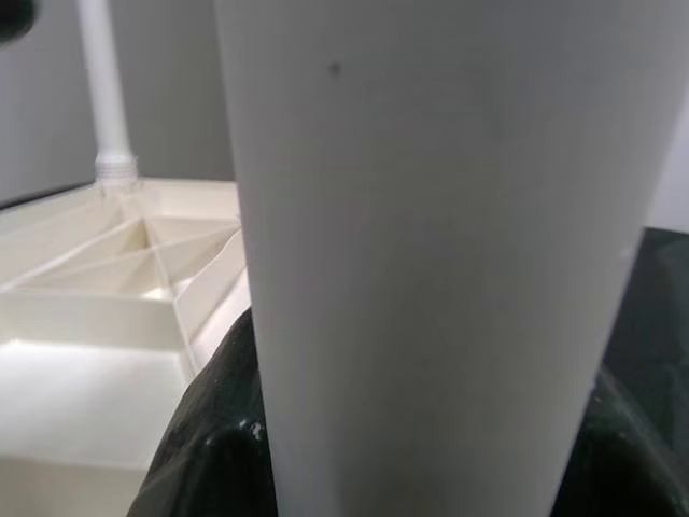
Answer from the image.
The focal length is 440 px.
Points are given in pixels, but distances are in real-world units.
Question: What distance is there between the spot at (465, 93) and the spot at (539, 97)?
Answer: 0.8 cm

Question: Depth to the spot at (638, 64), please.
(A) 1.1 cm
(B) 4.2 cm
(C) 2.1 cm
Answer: B

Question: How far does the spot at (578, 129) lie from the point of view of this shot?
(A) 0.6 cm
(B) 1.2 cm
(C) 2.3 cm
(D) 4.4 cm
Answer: D

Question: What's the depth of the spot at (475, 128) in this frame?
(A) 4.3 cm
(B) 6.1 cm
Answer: A

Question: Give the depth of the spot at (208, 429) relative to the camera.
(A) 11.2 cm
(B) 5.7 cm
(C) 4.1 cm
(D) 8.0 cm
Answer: B

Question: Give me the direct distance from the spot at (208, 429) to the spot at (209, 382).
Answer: 0.7 cm

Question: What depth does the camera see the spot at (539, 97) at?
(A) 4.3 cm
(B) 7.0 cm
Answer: A

